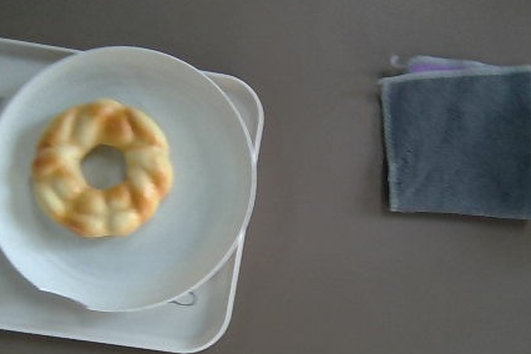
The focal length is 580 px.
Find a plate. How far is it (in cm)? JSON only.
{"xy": [135, 272], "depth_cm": 45.1}
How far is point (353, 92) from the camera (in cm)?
46.9
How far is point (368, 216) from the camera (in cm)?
46.8
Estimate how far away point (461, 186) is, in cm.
46.6
